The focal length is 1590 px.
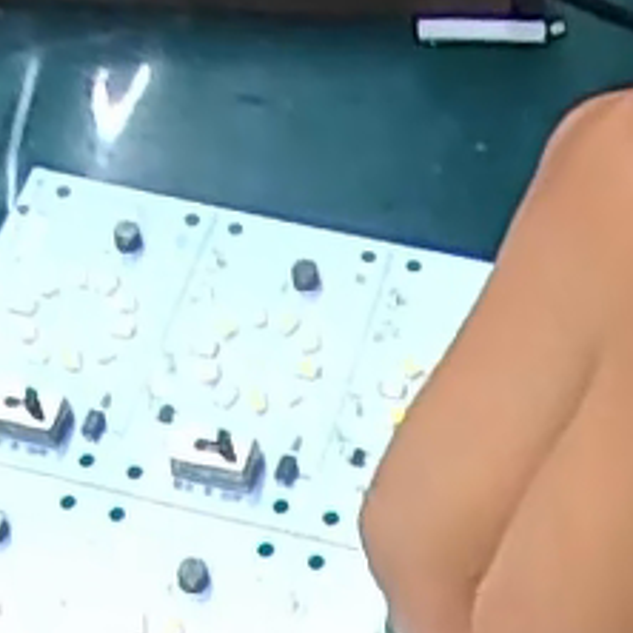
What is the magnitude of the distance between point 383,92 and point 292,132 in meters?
0.03

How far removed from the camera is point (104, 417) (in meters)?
0.25

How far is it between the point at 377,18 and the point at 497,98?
3.5cm

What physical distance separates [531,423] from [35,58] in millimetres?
233

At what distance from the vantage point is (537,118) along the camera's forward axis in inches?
14.22

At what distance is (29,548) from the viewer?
24.1 centimetres

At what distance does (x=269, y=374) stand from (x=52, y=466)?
0.124ft

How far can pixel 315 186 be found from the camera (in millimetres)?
347

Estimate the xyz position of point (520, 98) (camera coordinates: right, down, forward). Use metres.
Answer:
(0.047, -0.050, 0.368)

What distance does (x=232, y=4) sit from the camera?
1.244ft

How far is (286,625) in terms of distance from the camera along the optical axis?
23.2 cm

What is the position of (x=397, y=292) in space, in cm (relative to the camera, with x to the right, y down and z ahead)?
(1.4, -0.4, 26.9)

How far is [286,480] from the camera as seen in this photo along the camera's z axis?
24.7 centimetres

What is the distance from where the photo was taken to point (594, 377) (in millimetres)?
167

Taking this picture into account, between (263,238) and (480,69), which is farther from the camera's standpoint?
(480,69)

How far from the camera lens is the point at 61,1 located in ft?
1.26

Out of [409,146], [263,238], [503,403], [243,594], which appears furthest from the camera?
[409,146]

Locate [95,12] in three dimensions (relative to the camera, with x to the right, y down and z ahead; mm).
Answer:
(-52, -71, 385)

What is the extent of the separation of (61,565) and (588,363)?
0.338 feet

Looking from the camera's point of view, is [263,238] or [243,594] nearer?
[243,594]

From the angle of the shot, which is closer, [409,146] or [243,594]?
[243,594]

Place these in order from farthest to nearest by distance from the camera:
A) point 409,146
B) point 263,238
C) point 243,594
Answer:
1. point 409,146
2. point 263,238
3. point 243,594

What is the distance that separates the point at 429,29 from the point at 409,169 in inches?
1.78
